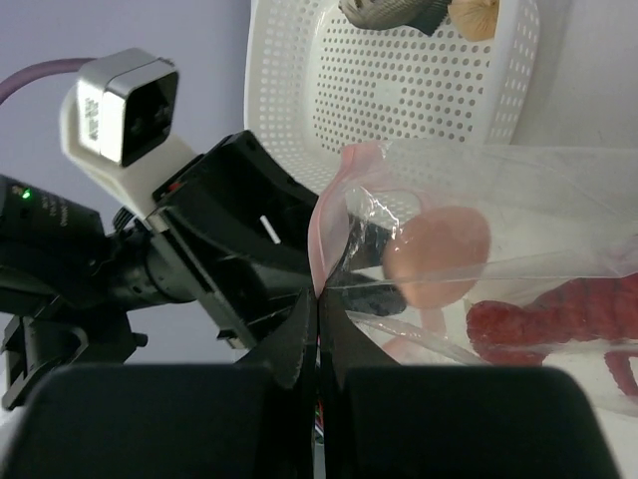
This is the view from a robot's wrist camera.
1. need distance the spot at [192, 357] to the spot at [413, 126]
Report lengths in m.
0.680m.
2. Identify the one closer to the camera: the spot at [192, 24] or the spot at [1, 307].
The spot at [1, 307].
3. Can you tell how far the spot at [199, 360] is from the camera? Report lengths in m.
0.848m.
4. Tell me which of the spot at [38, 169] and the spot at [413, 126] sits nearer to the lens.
The spot at [413, 126].
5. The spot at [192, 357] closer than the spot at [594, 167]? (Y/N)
N.
